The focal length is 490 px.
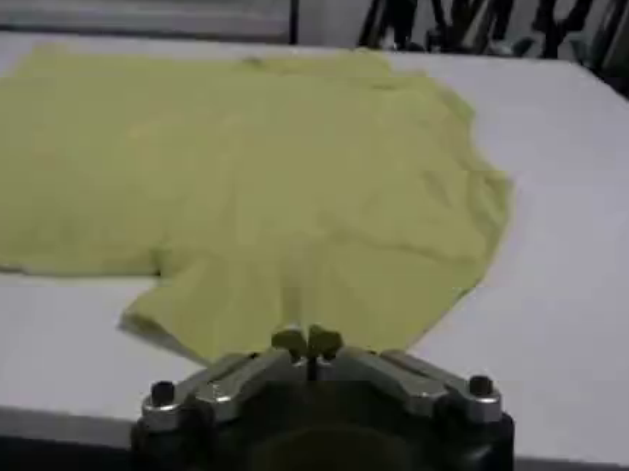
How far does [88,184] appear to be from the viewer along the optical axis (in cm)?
35.0

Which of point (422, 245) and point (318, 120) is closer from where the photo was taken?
point (422, 245)

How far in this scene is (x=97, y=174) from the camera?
36.4cm

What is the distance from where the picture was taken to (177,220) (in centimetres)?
32.2

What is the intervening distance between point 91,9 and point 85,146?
0.893m

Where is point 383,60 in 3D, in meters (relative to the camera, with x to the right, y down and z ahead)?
(0.090, -0.231, 0.644)

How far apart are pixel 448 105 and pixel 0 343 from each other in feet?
1.492

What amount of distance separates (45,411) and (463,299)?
0.220 m

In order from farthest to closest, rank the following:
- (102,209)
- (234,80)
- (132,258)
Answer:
(234,80) → (102,209) → (132,258)

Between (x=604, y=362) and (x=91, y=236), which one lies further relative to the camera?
(x=91, y=236)

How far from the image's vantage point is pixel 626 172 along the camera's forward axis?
1.379 feet

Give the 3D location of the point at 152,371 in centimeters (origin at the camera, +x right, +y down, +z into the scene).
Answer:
(-7.7, 6.4, 22.6)

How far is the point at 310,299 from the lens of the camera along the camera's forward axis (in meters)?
0.270

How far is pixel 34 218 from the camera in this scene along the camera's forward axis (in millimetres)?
312

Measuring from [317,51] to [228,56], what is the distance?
0.124m

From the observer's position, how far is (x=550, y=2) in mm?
1231

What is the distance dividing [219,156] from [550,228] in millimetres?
260

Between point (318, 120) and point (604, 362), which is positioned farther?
point (318, 120)

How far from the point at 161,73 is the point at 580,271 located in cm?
48.3

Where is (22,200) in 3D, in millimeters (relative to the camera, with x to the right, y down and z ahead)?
(-204, -24, 327)

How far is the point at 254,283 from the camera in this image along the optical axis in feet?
0.910

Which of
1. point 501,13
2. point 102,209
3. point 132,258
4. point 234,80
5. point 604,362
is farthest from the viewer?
point 501,13

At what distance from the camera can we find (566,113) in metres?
0.530
